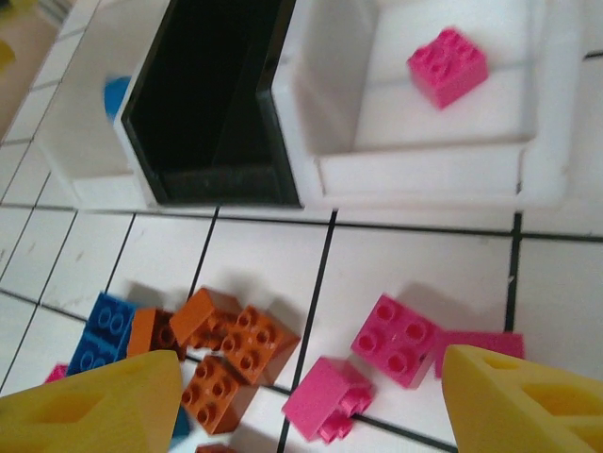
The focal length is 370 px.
The orange brick at (152, 334) vs. the orange-brown lego at (258, 344): which is farther from the gripper fingertips?
1: the orange-brown lego
2: the orange brick
2
Which object has the smaller distance to the gripper's fingertips, the dark blue lego at (105, 337) or the pink brick at (334, 392)?
1: the pink brick
2: the dark blue lego
1
